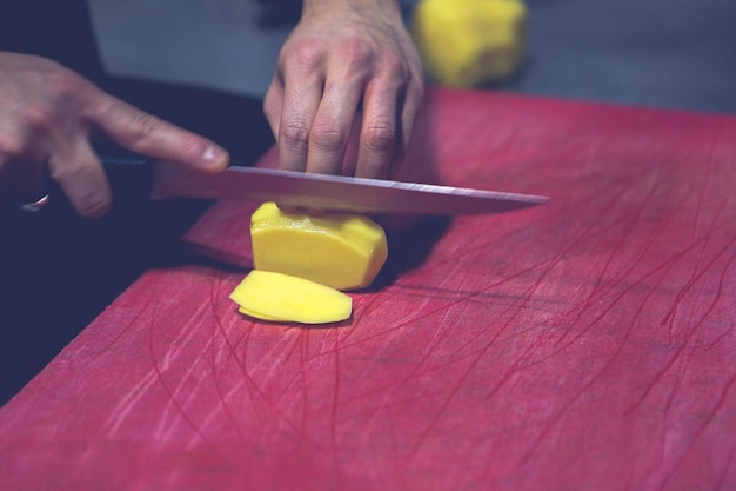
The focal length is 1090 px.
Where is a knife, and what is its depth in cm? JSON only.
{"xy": [328, 192], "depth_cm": 58.1}
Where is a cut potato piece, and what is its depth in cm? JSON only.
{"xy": [319, 246], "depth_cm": 59.2}
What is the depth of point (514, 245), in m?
0.65
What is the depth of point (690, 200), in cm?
67.5
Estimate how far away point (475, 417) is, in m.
0.53
